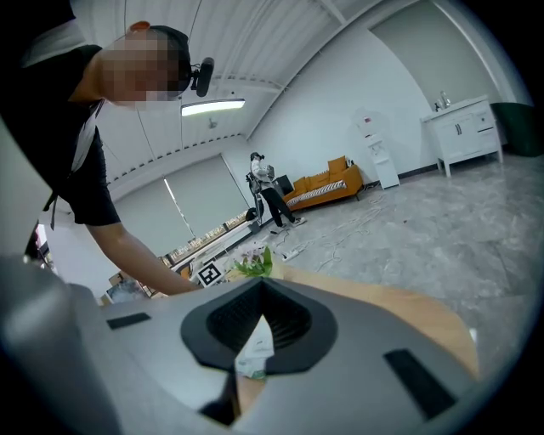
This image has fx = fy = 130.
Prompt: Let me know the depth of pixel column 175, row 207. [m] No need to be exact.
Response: I'd estimate 2.8 meters.

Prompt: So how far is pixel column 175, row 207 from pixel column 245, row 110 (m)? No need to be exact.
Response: Roughly 2.9 meters.

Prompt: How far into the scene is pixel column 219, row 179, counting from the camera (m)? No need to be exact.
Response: It's about 3.4 meters away.

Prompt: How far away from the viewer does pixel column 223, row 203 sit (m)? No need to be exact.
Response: About 3.4 meters from the camera.

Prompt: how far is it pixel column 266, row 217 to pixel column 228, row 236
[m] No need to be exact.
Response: They're about 1.2 meters apart.

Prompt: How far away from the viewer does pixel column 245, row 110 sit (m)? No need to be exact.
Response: The camera is 2.5 meters from pixel column 245, row 110.

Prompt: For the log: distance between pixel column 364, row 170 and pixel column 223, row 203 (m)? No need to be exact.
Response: It comes to 3.4 meters.

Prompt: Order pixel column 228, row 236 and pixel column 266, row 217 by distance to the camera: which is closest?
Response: It looks like pixel column 228, row 236 is nearer.

